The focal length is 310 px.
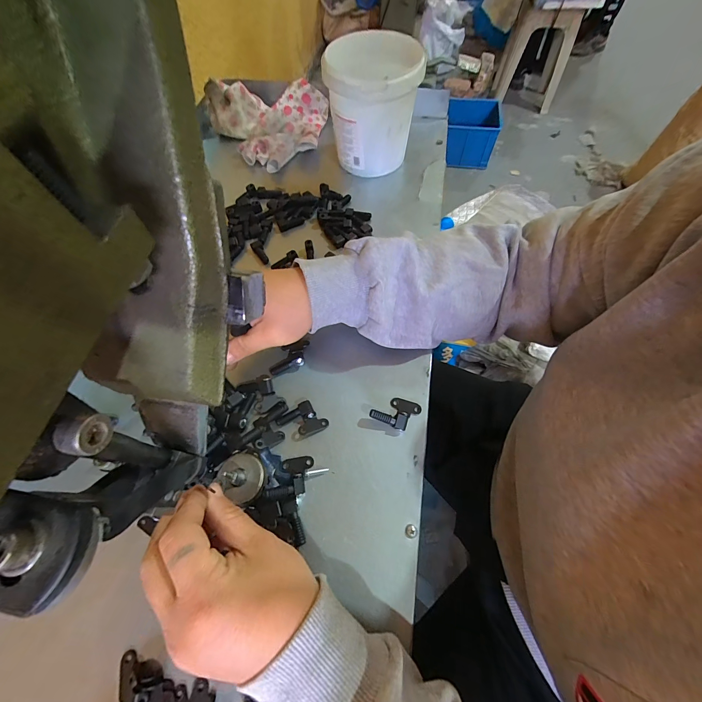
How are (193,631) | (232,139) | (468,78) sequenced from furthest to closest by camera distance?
(468,78)
(232,139)
(193,631)

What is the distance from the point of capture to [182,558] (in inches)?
6.36

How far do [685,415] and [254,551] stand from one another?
0.811 ft

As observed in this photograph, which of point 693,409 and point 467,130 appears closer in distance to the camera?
point 693,409

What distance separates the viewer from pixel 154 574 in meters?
0.170

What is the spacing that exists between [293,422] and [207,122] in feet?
1.714

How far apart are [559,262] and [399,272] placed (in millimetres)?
133

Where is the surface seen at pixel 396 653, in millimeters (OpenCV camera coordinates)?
(27, 181, 186)

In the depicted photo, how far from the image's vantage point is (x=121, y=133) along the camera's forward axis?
92mm

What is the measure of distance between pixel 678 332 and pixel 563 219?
0.142 m

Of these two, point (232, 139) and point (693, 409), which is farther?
point (232, 139)

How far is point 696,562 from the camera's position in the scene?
0.166m

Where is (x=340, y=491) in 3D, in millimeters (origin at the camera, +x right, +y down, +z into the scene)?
(-9, 123, 272)

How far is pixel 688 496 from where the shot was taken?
0.165 metres

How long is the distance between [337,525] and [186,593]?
130mm

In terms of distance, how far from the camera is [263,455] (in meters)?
0.282

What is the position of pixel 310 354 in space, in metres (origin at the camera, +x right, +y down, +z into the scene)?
(-0.043, 0.004, 0.327)

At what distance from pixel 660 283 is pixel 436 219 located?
0.920 ft

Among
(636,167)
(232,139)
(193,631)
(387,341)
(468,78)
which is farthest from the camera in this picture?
(468,78)

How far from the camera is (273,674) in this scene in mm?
160

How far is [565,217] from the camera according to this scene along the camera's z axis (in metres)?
0.274

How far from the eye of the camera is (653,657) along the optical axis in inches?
6.26

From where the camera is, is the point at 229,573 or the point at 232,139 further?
the point at 232,139
